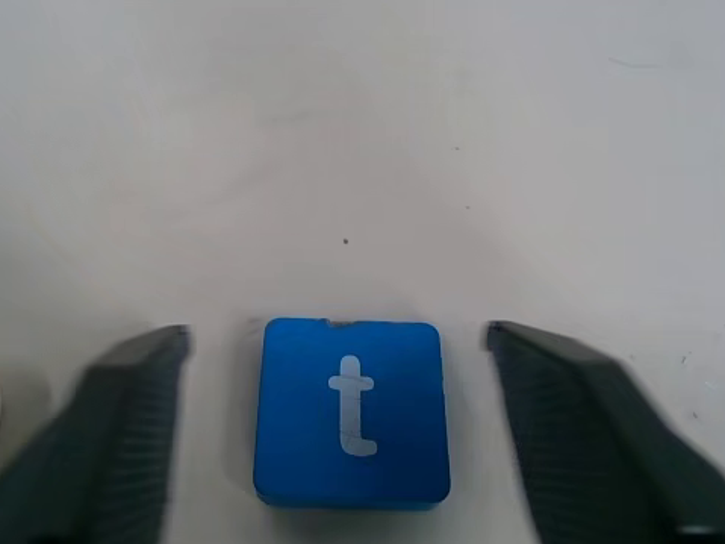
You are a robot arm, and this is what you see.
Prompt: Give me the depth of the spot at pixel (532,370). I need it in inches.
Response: 3.5 in

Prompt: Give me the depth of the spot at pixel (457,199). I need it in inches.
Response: 5.5 in

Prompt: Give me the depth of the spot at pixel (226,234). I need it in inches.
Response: 5.1 in

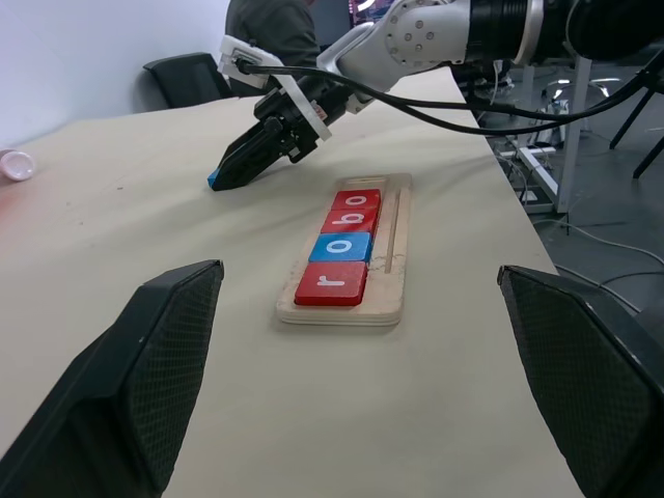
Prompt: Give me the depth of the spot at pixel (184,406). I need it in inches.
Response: 3.0 in

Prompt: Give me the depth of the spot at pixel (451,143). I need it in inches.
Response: 14.5 in

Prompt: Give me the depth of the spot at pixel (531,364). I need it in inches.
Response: 3.4 in

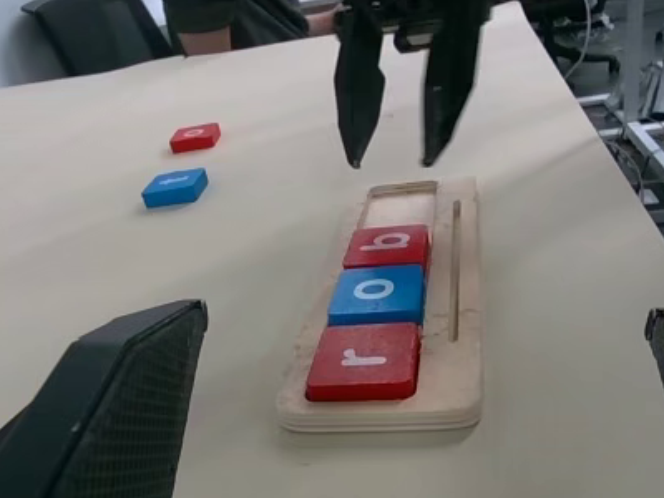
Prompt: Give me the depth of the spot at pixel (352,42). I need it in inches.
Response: 11.3 in

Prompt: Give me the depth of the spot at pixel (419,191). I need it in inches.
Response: 12.2 in

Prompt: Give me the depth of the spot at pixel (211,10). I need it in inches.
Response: 36.0 in

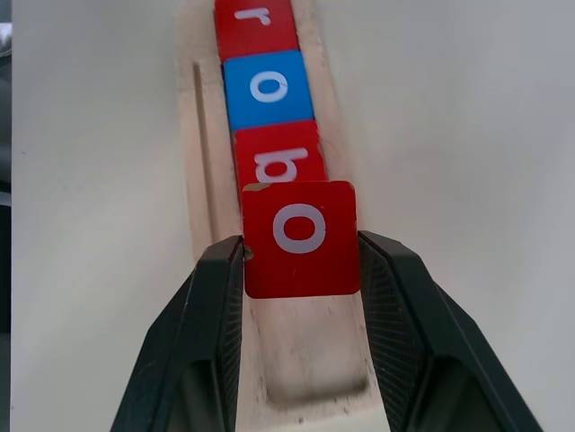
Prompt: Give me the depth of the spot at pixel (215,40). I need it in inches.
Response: 5.5 in

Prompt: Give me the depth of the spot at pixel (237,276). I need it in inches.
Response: 3.3 in

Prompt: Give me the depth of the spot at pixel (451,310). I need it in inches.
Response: 2.5 in

